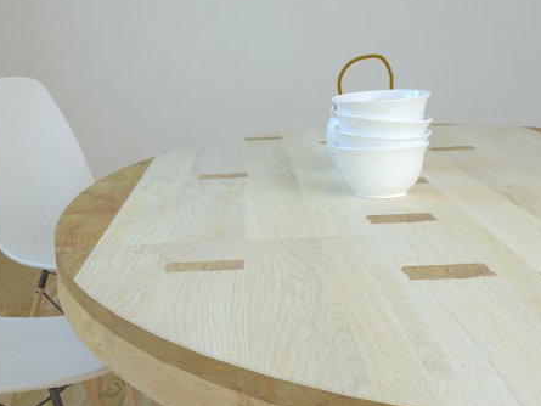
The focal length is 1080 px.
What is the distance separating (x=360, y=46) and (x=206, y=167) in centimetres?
307

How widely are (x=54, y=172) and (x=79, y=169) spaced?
8cm

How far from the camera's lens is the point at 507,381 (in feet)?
2.68

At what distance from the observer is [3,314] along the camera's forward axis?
12.9 feet

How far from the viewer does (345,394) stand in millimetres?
803

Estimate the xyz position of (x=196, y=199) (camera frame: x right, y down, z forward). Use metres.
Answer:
(-0.12, -0.01, 1.73)

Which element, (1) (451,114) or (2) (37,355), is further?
(1) (451,114)

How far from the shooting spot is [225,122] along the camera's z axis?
201 inches

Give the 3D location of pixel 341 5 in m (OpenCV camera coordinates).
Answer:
(0.33, -0.93, 5.05)

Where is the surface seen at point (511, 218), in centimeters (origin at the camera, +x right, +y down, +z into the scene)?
(32, 2, 146)

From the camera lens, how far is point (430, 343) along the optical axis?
92 cm

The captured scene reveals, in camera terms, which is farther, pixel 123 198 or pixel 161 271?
pixel 123 198

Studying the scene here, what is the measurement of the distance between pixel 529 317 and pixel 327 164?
1.13m

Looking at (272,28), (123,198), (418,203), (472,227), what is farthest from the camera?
(272,28)

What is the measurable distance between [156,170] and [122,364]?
1.08 m

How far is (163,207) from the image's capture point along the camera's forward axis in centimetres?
167

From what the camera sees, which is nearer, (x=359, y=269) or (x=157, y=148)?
(x=359, y=269)

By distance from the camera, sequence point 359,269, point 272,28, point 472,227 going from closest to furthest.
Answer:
point 359,269, point 472,227, point 272,28

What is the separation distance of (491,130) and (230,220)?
1.21m

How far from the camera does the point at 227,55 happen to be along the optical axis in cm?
507

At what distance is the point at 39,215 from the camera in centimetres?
272

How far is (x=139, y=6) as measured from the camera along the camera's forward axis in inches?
198

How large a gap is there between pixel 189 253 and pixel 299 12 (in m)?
3.86
